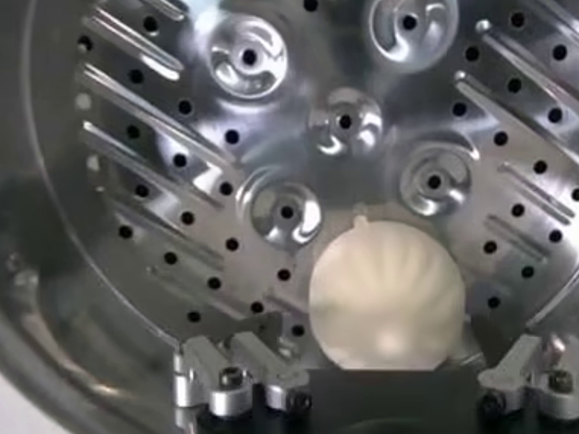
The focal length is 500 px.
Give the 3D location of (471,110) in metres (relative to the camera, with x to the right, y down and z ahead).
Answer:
(0.083, -0.049, 0.217)

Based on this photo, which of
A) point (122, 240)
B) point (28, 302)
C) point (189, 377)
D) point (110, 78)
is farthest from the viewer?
point (122, 240)

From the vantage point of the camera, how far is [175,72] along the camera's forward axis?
0.746 feet

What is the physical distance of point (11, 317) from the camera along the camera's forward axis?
0.196m

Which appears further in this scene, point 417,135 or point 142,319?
point 142,319

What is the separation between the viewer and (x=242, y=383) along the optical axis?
0.148m

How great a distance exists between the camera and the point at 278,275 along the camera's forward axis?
25.4 centimetres

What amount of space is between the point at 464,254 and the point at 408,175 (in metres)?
0.050

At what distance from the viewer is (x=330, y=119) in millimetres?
226

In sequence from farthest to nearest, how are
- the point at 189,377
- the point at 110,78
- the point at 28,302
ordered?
1. the point at 110,78
2. the point at 28,302
3. the point at 189,377

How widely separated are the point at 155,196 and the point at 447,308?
0.145m

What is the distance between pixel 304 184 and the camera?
23.7cm

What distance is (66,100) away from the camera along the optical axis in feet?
0.771

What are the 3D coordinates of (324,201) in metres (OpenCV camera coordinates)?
(0.017, -0.008, 0.238)

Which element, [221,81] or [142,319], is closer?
[221,81]

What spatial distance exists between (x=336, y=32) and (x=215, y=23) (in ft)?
0.173

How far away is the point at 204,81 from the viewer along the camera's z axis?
0.745 feet

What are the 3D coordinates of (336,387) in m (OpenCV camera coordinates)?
(0.014, 0.051, 0.148)

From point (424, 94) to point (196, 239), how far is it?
0.423 feet

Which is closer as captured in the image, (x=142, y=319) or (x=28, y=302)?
(x=28, y=302)

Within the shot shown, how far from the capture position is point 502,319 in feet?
0.819

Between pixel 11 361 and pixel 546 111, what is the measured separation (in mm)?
238

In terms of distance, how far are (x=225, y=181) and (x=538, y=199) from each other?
0.492 feet
